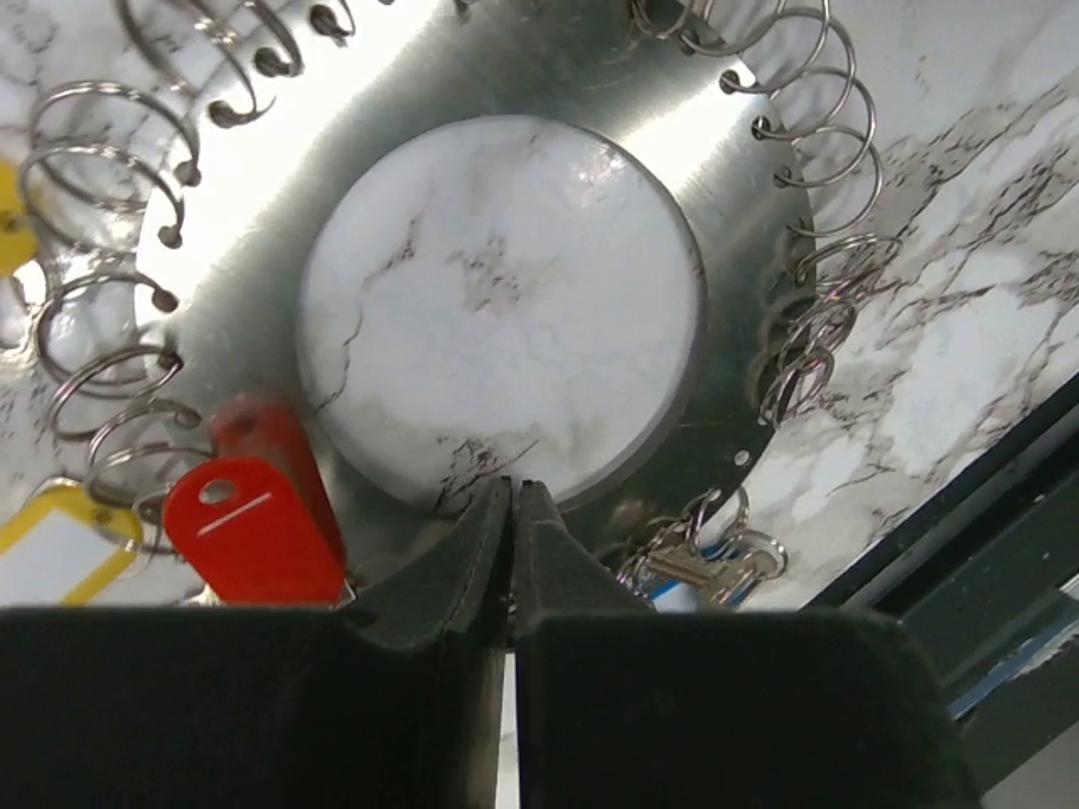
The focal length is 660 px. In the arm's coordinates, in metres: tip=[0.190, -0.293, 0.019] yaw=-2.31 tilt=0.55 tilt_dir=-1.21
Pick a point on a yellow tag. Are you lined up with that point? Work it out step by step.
Yellow tag: pixel (64, 546)
Spot straight below the gripper: (508, 481)
Offset right in the image: about -0.094 m
Offset up in the image: about -0.003 m
Image right, in the arm's axes = (cos(yaw), sin(yaw)) = (cos(-2.31), sin(-2.31)) = (-0.674, -0.739)
Image up, in the arm's axes = (-sin(yaw), cos(yaw)) = (0.739, -0.674)
Move = offset right * image right + offset up * image up = -0.094 * (-0.674, -0.739) + (-0.003) * (0.739, -0.674) = (0.061, 0.071) m
New position = tip + move = (0.190, -0.293) + (0.061, 0.071) = (0.251, -0.222) m
Length of the move = sqrt(0.061^2 + 0.071^2) = 0.094 m
Lined up (within 0.02 m)? 0.094 >= 0.02, so no
